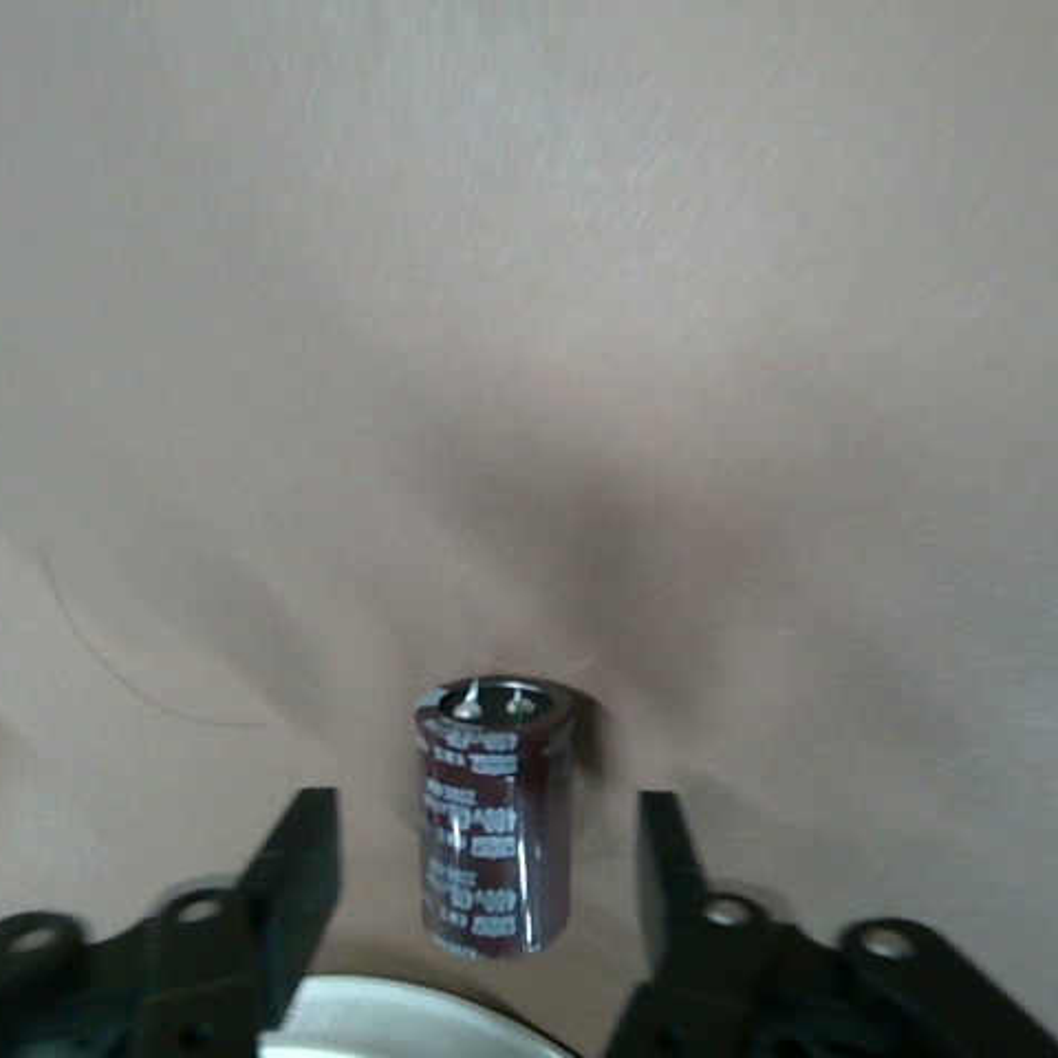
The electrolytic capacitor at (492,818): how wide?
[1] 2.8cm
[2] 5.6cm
1

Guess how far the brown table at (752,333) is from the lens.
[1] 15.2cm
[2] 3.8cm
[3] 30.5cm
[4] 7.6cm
1

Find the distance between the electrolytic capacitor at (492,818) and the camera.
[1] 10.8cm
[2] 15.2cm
2

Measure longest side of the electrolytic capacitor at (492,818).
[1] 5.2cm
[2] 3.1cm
1

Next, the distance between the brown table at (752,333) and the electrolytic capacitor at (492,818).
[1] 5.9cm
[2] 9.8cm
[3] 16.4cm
2

